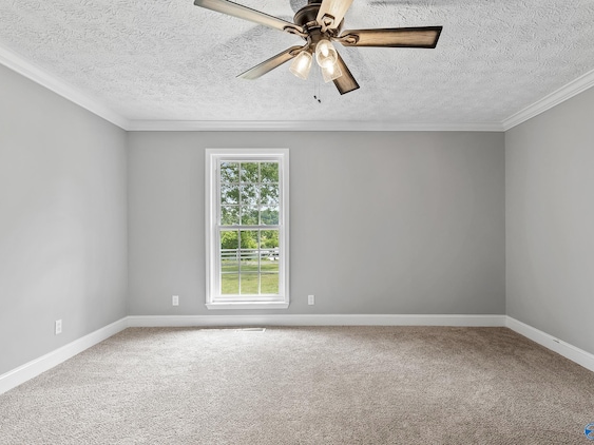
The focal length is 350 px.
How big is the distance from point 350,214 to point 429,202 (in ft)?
3.22

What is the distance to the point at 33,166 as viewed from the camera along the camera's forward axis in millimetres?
2889

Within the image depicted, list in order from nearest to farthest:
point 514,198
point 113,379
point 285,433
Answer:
point 285,433, point 113,379, point 514,198

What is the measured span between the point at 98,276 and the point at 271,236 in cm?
192

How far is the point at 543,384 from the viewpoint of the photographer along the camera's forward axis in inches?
103

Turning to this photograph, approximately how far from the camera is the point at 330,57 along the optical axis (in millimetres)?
1823

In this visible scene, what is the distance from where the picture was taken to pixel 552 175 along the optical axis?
3330 millimetres

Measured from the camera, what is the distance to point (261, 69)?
2.24m

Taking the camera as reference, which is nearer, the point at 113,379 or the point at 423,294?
the point at 113,379

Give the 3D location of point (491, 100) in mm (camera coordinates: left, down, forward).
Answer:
(-1933, -1212, 3408)

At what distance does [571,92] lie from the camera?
3.02 meters

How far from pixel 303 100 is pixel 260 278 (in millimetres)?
2190

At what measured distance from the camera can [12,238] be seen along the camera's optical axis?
2688 mm

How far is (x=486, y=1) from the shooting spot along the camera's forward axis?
189cm

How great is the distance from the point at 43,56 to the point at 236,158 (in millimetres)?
2111

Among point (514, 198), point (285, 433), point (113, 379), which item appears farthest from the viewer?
point (514, 198)

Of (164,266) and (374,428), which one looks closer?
(374,428)

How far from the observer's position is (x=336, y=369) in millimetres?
2942

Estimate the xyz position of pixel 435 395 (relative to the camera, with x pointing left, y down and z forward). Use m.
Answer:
(-0.99, 1.24, 2.46)

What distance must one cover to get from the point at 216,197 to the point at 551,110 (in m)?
3.72

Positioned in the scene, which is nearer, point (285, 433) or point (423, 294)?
point (285, 433)

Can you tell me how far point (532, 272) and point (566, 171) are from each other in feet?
3.72

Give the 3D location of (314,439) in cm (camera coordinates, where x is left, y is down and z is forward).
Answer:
(-10, 124, 199)
